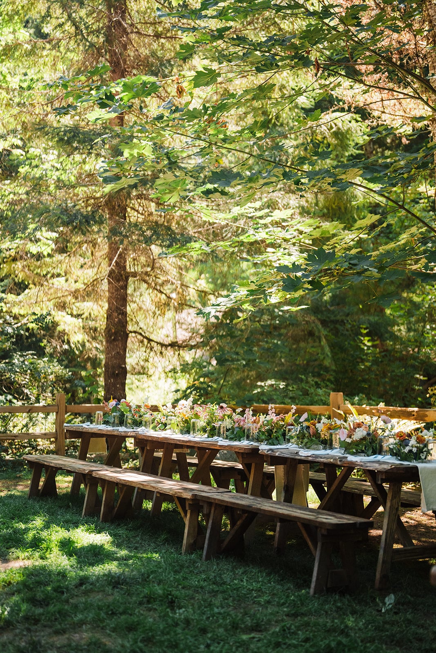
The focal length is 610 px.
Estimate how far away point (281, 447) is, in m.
5.527
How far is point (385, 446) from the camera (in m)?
4.785
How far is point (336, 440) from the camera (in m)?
5.234
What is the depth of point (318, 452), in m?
5.129
